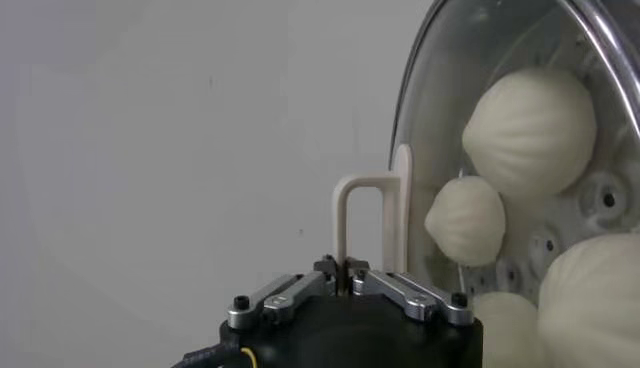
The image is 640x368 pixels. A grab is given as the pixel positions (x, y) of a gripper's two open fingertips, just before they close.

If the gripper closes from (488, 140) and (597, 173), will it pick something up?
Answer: Yes

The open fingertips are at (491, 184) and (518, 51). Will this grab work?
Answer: No

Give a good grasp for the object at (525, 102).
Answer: [[514, 201], [553, 54]]

